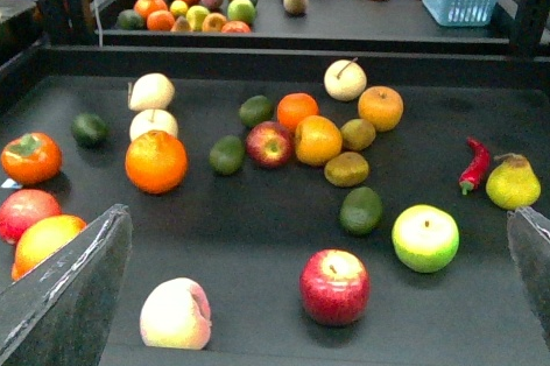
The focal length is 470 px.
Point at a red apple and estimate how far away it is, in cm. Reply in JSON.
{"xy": [333, 286], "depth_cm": 51.3}
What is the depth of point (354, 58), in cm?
101.7
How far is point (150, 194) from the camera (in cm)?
74.0
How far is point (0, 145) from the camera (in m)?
0.862
